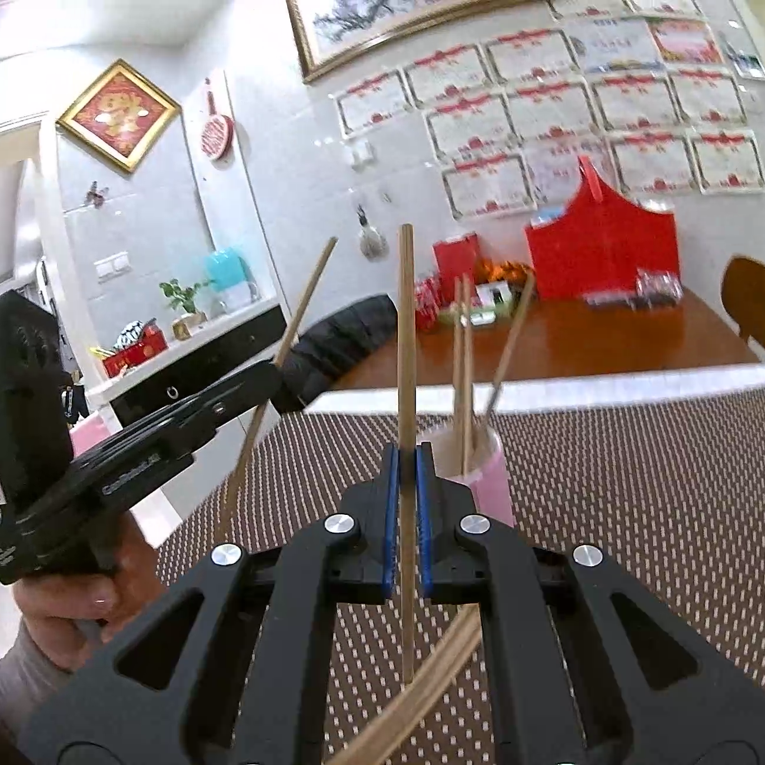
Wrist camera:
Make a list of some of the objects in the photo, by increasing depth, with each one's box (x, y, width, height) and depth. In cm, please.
- pink cup: [417, 425, 98, 102], 25.2 cm
- red gift bag: [525, 156, 154, 143], 77.2 cm
- black chair: [271, 295, 126, 119], 90.6 cm
- red box: [433, 233, 47, 73], 102.3 cm
- red box: [103, 325, 65, 53], 104.9 cm
- green potted plant: [159, 278, 51, 62], 126.6 cm

